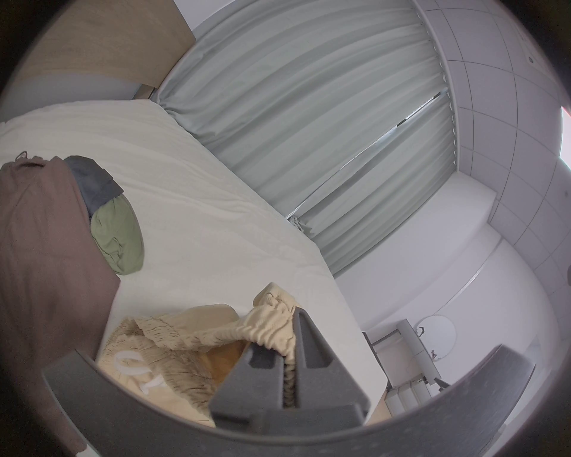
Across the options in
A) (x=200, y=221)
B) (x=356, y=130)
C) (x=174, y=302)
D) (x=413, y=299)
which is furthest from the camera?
(x=413, y=299)

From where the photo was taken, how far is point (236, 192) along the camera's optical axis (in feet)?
2.77

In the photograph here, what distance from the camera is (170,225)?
32.7cm

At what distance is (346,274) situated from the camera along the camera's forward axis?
2141 mm

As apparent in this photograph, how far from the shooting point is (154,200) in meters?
0.32

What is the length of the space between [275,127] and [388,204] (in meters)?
1.49

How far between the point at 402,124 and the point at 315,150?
0.98 meters

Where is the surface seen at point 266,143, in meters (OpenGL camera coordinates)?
(-0.134, 0.610, -1.019)

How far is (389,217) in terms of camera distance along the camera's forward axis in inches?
67.50

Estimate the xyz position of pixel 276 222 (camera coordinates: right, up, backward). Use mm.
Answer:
(-62, 48, -1099)

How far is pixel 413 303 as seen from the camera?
1676 millimetres

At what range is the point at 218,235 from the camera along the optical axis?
466mm

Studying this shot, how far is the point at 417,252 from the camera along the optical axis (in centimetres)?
170.3

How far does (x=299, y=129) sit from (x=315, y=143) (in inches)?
6.44

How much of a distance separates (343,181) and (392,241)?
51.65 inches

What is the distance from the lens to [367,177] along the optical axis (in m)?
1.31

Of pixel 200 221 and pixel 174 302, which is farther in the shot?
pixel 200 221

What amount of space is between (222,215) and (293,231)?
84.8cm

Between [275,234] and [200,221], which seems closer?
[200,221]

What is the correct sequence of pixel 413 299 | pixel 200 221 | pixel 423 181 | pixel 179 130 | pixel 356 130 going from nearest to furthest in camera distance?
pixel 200 221 < pixel 179 130 < pixel 356 130 < pixel 423 181 < pixel 413 299

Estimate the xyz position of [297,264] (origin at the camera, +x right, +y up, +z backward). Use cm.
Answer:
(6.9, -20.3, -85.4)

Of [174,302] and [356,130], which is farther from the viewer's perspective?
[356,130]

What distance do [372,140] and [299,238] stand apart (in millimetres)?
1091
